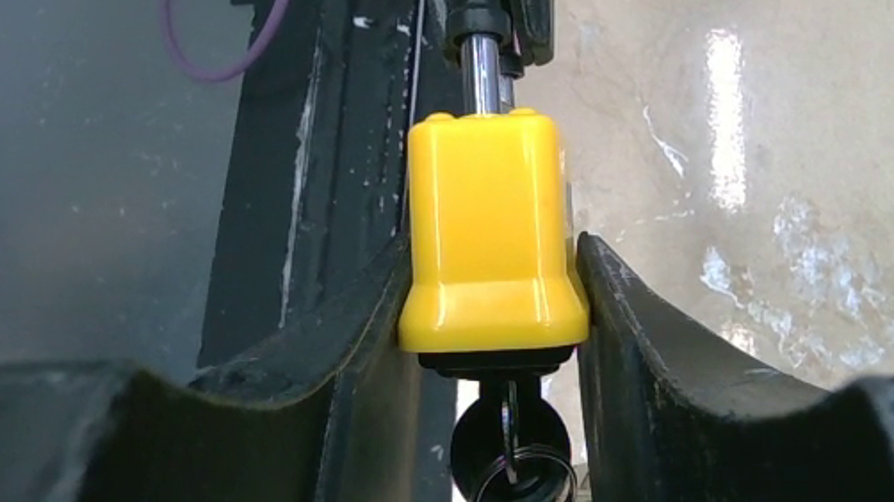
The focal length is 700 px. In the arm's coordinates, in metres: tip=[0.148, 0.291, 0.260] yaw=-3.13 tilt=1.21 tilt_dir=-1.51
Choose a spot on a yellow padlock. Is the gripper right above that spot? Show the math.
Yellow padlock: at (492, 250)
Spot straight below the gripper: (502, 248)
Offset right in the picture ≈ 0.005 m
Offset up in the picture ≈ -0.011 m
Picture right, in the arm's axes = (cos(yaw), sin(yaw)) = (cos(-3.13), sin(-3.13)) = (-1.000, -0.012)
Picture up, in the arm's axes = (-sin(yaw), cos(yaw)) = (0.012, -1.000)
Move = offset right * picture right + offset up * picture up = 0.005 * (-1.000, -0.012) + (-0.011) * (0.012, -1.000) = (-0.005, 0.011) m
Goal = tip + move = (0.148, 0.291) + (-0.005, 0.011) = (0.143, 0.302) m
Distance to move = sqrt((-0.005)^2 + 0.011^2) = 0.012 m
Lined up (within 0.02 m)? 0.012 < 0.02, so yes
